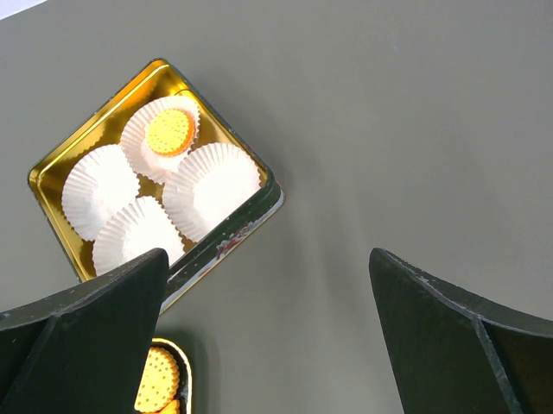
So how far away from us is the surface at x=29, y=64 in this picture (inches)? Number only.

16.8

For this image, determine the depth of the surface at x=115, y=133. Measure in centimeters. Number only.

33.6

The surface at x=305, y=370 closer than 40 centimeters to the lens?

Yep.

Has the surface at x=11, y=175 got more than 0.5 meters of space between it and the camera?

Nope.

